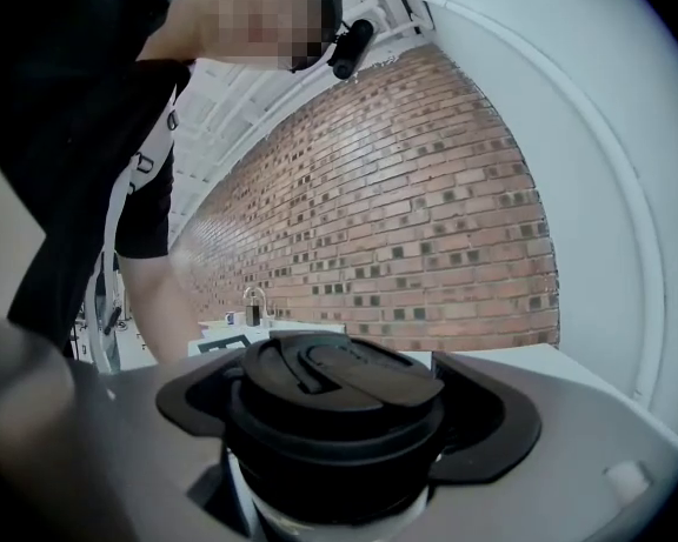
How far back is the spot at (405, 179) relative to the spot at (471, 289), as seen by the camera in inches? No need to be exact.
6 in
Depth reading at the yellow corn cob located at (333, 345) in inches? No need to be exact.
Yellow corn cob not found
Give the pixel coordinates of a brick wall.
(426, 206)
